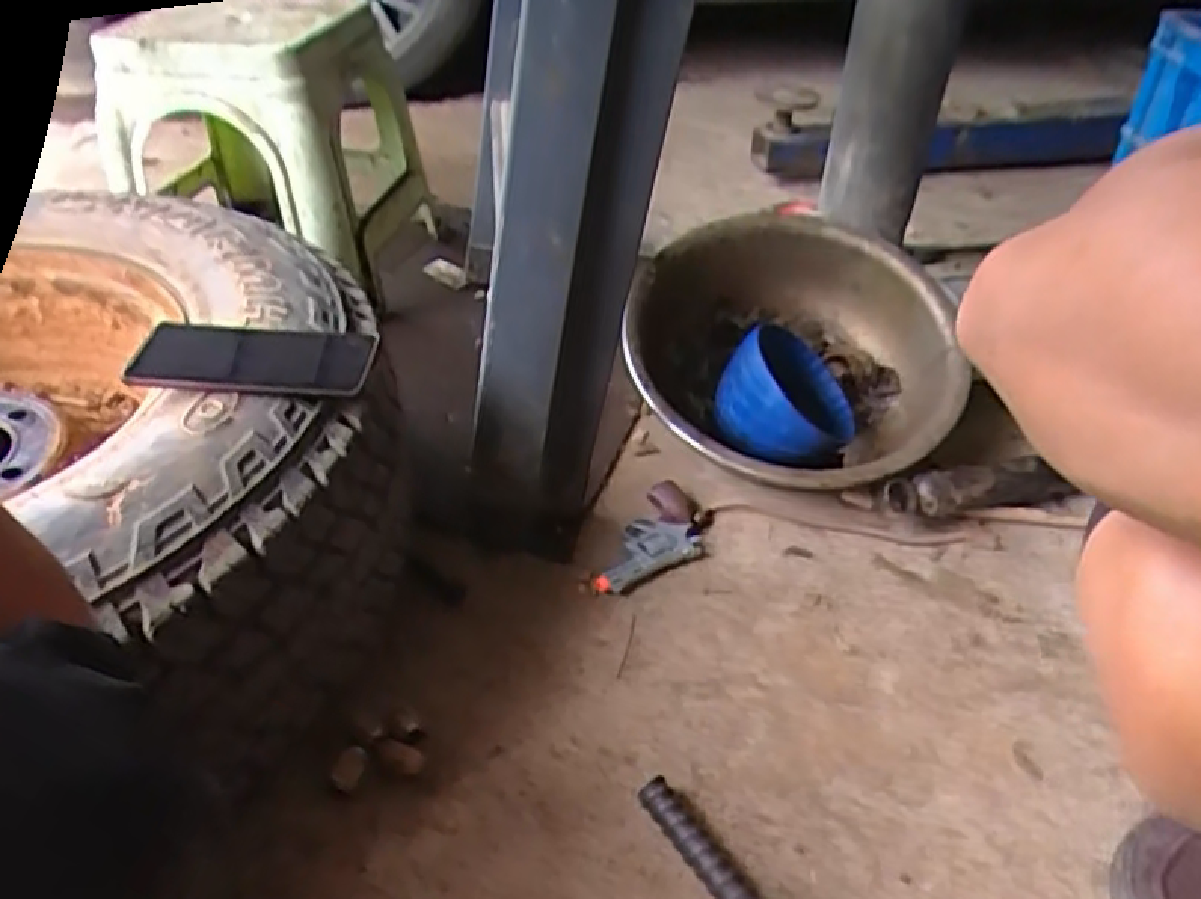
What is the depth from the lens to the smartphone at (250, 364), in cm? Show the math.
Edge pixels: (136, 353), (371, 367)
True span across the view ≈ 17.3 cm
Apparent span = sqrt((371 - 136)^2 + (367 - 353)^2) = 235 px
Focal length ≈ 910 px
Distance = focal length * true span / apparent span = 910 * 17.3 / 235 = 67.0 cm
